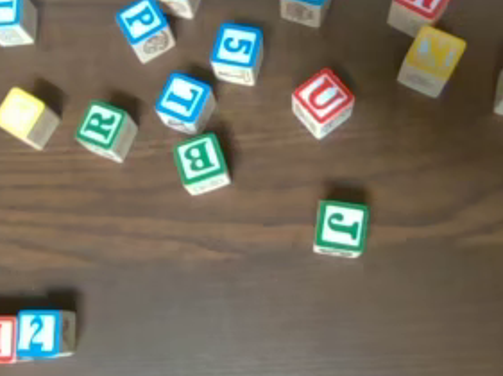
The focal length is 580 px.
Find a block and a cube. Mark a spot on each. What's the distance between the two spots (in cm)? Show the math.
Block: at (434, 54), depth ≈ 37.6 cm
Cube: at (342, 217), depth ≈ 36.6 cm
Gap across the image ≈ 12.3 cm
Depth gap = 37.6 − 36.6 = 1.0 cm
Straight-line distance = √(gap across the image² + depth gap²) = √(12.3² + 1.0²) = 12.3 cm
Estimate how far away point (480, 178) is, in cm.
38.6
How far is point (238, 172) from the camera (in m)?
0.413
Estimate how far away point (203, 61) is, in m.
0.434
